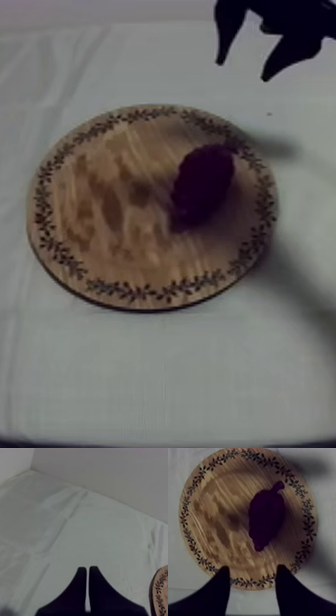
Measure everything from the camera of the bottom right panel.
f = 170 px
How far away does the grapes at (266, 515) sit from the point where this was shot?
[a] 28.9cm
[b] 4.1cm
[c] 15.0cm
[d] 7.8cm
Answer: a
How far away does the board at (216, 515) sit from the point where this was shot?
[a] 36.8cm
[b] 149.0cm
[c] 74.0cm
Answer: a
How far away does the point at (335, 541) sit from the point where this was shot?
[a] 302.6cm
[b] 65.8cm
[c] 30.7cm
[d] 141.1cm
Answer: c
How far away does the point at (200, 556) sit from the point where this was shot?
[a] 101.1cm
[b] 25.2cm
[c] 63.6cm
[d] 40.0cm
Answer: d
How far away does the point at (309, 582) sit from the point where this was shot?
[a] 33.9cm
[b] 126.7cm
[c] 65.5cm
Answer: a
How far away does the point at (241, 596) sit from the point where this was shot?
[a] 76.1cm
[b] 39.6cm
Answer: b
